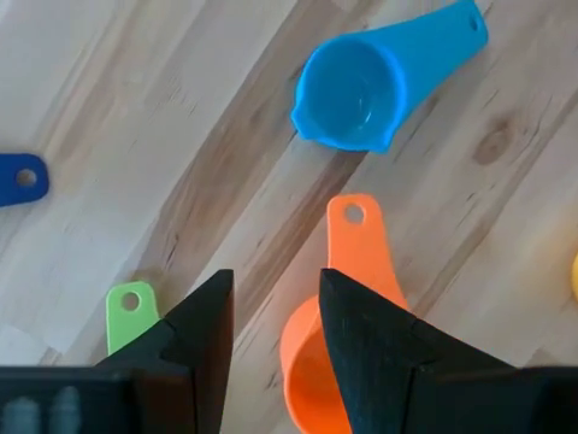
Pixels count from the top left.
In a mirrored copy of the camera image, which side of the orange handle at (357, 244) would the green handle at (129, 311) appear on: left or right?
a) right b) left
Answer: a
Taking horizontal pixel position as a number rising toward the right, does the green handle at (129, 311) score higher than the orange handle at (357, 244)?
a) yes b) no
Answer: b
